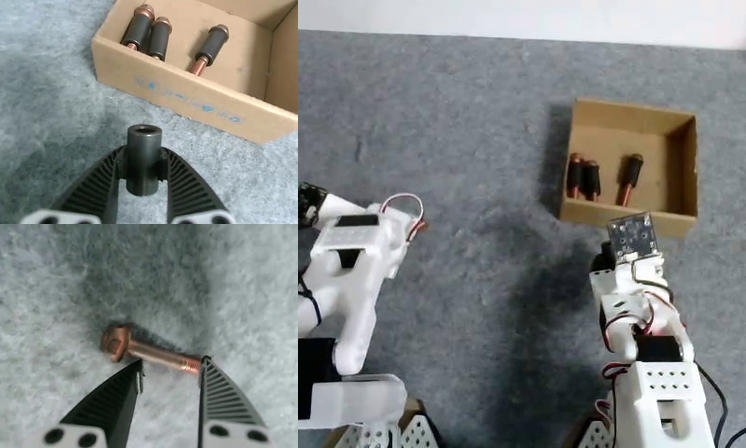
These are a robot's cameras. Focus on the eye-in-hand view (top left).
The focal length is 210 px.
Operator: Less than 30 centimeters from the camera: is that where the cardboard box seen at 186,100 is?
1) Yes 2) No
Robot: 1
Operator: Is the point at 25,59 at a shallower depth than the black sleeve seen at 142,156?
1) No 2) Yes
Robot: 1
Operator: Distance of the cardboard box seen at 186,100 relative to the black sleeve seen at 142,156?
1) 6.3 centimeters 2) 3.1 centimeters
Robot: 1
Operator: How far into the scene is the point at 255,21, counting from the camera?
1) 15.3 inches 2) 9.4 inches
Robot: 2
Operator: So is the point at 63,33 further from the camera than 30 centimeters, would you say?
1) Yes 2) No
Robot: 2
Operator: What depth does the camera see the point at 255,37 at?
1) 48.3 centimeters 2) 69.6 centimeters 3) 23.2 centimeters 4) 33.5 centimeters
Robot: 3
